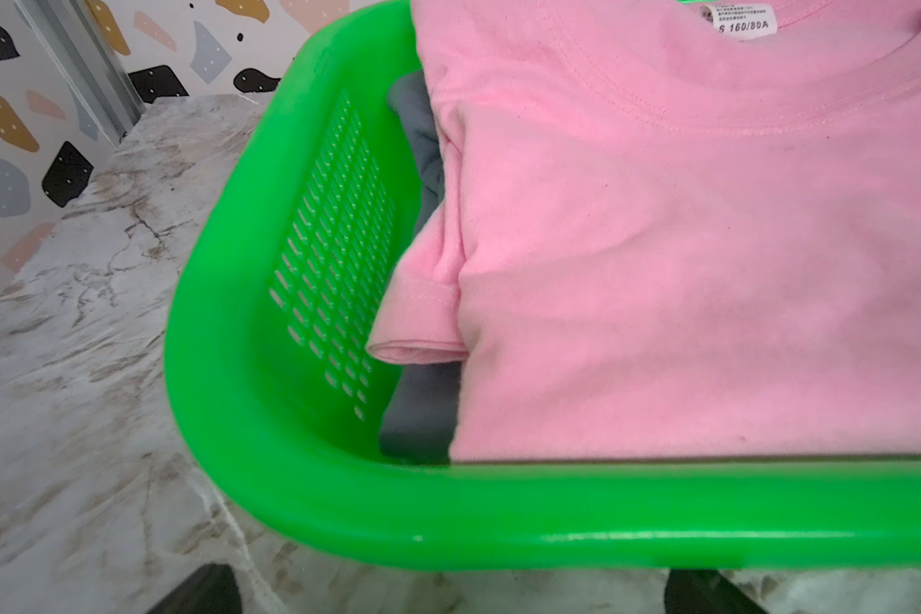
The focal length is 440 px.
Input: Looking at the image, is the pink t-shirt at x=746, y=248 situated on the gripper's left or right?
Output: I'd say right.
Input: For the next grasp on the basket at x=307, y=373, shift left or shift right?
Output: Left.
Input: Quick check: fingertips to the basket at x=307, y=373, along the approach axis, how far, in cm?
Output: About 5.6 cm along the axis.
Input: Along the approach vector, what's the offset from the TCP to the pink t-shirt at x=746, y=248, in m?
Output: Approx. 0.070 m.
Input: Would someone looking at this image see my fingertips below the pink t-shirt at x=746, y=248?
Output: Yes.
